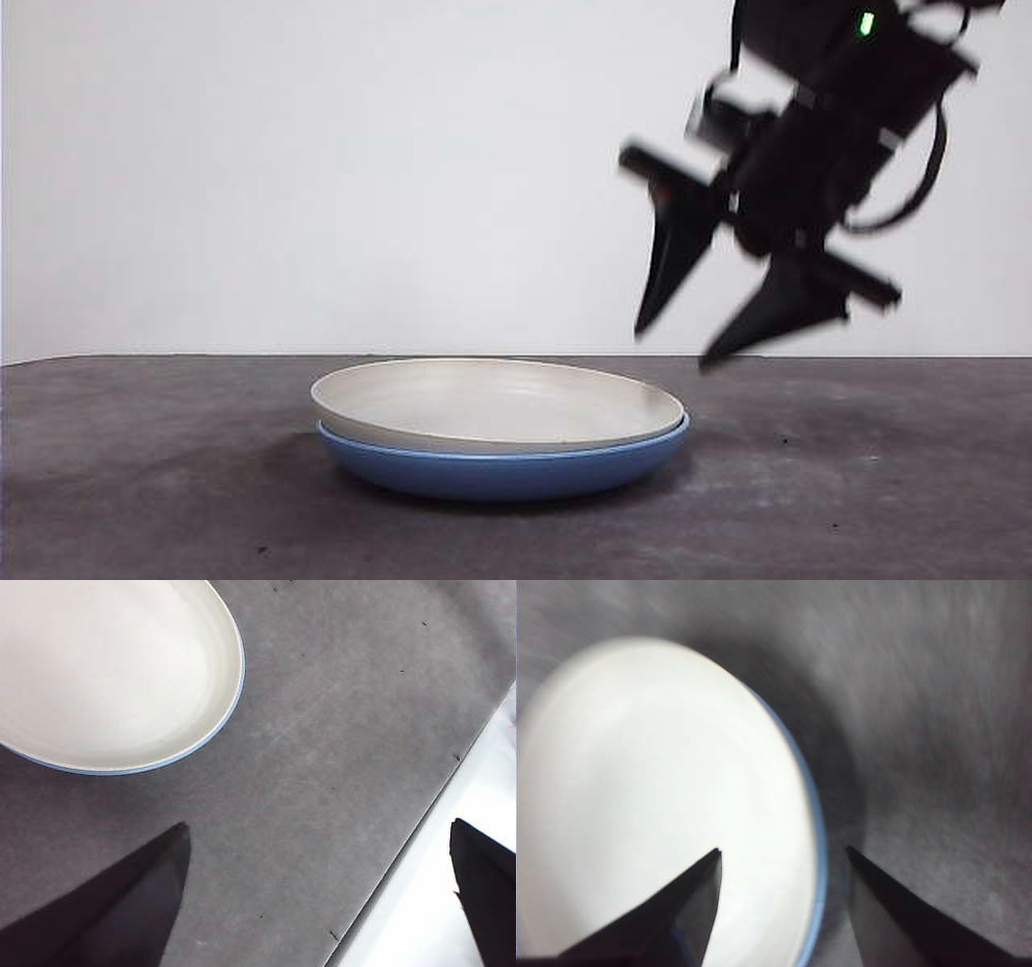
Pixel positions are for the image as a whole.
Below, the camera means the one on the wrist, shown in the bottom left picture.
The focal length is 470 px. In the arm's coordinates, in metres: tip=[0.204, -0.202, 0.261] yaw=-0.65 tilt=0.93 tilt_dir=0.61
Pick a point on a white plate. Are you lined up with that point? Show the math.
White plate: pixel (96, 641)
Going straight down, the gripper lands at: (187, 929)
Gap right in the image ≈ -0.094 m
Gap up in the image ≈ 0.178 m
Image right, in the arm's axes = (cos(yaw), sin(yaw)) = (cos(-0.65), sin(-0.65)) = (0.796, -0.605)
Image up, in the arm's axes = (-sin(yaw), cos(yaw)) = (0.605, 0.796)
Move = gap right × image right + gap up × image up = -0.094 × (0.796, -0.605) + 0.178 × (0.605, 0.796) = (0.033, 0.199) m
Goal = tip + move = (0.204, -0.202) + (0.033, 0.199) = (0.237, -0.003) m
Distance to move = √(0.033² + 0.199²) = 0.202 m
Lined up (within 0.02 m)? 0.202 ≥ 0.02, so no
